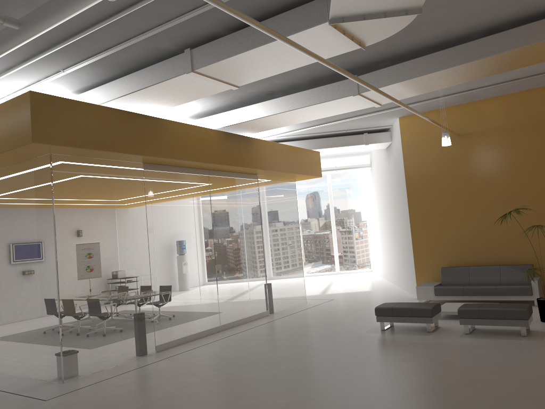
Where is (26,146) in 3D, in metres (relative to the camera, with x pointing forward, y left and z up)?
(6.30, 3.28, 0.78)

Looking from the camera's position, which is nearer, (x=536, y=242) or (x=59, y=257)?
(x=59, y=257)

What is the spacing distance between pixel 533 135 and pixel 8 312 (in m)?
10.7

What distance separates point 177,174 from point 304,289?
508 cm

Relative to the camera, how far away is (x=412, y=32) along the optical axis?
666cm

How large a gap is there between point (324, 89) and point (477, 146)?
15.5 feet

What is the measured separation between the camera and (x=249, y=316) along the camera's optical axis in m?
10.3

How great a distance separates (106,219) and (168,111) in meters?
2.96

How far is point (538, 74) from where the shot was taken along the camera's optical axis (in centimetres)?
917

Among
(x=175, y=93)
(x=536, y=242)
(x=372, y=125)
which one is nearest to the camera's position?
(x=175, y=93)

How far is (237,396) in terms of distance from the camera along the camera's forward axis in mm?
5462

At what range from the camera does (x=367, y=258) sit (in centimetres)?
1965

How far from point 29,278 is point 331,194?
1424 centimetres

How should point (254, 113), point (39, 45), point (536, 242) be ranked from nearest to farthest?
point (39, 45)
point (254, 113)
point (536, 242)

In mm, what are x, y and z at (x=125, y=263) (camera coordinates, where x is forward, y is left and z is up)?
(7756, 2410, -975)

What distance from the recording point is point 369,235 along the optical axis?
63.6ft

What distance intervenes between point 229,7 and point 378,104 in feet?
16.3

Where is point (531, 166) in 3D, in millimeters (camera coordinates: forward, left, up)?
(10208, -5600, 812)

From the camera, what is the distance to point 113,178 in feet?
25.4

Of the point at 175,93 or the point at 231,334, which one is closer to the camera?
the point at 175,93

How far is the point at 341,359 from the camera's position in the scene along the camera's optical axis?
6.63m

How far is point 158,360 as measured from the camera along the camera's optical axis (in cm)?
749

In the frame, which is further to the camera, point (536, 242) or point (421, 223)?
point (421, 223)
